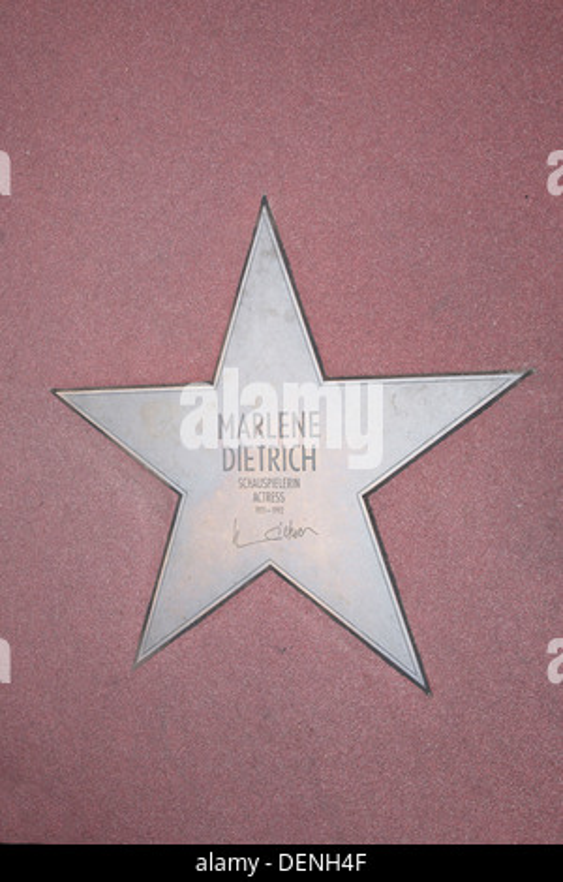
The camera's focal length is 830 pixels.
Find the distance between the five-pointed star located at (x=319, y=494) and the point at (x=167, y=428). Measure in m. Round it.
0.3 m
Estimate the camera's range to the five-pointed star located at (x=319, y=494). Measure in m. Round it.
1.4 m
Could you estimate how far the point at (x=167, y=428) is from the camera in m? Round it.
1.4 m
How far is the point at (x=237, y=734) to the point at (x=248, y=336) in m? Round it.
0.7 m
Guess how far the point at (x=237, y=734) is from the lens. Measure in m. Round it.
1.4 m
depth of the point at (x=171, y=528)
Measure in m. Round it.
1.4 m
